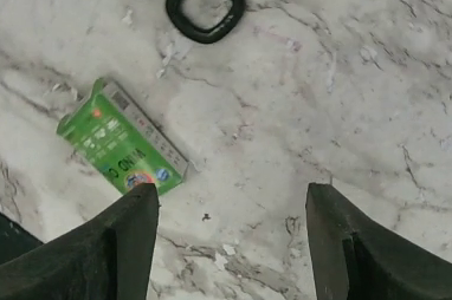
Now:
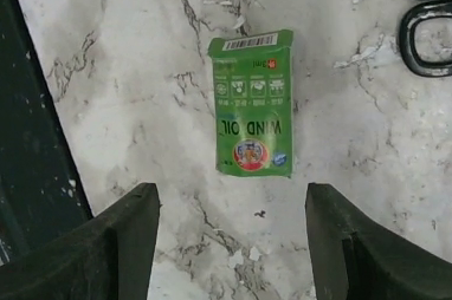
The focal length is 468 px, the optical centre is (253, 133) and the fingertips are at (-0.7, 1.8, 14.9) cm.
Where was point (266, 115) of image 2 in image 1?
[125, 149]
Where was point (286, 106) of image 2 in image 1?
[134, 134]
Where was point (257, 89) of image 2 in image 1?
[103, 137]
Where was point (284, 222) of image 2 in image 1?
[227, 212]
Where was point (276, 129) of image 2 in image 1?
[140, 155]
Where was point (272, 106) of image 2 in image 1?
[123, 141]
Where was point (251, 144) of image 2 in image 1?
[133, 177]
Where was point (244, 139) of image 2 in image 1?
[125, 177]
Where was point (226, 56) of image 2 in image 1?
[68, 127]
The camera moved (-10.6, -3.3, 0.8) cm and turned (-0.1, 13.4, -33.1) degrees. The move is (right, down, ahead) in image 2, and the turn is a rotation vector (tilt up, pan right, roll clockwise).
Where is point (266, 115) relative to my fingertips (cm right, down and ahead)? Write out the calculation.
Same point in image 1: (125, 149)
Lens distortion: small
With the camera's turn undone = (125, 149) rotated by (0.1, -13.4, 33.1) degrees = (17, 37)
Shift in x = 17 - 266 = -249 px
Pixels from centre = 17 - 253 = -236 px
Depth = (focal length * move right - pixels from centre * move ahead) / shift = (468 * (-10.6) - (-236) * 0.8) / (-249) = (-4960.8 - (-188.8)) / (-249) = -4772 / (-249) = 19.2 cm
Right of the camera = (x - centre x) * depth / focal length = (266 - 253) * 19.2 / 468 = 0.5 cm
Down from the camera = (y - centre y) * depth / focal length = (115 - 133) * 19.2 / 468 = -0.7 cm
From the fingertips = (right, down, depth) - fingertips = (0.5, -0.7, 19.2) - (-0.7, 1.8, 14.9) = (1.2, -2.5, 4.3) cm
Between the fingers? no
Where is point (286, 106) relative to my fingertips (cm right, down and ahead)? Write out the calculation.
Same point in image 1: (134, 134)
Lens distortion: small
With the camera's turn undone = (134, 134) rotated by (0.1, -13.4, 33.1) degrees = (36, 30)
Shift in x = 36 - 286 = -250 px
Pixels from centre = 36 - 253 = -217 px
Depth = (focal length * move right - pixels from centre * move ahead) / shift = (468 * (-10.6) - (-217) * 0.8) / (-250) = (-4960.8 - (-173.6)) / (-250) = -4787.2 / (-250) = 19.1 cm
Right of the camera = (x - centre x) * depth / focal length = (286 - 253) * 19.1 / 468 = 1.3 cm
Down from the camera = (y - centre y) * depth / focal length = (106 - 133) * 19.1 / 468 = -1.1 cm
From the fingertips = (right, down, depth) - fingertips = (1.3, -1.1, 19.1) - (-0.7, 1.8, 14.9) = (2.0, -2.9, 4.2) cm
Between the fingers? no
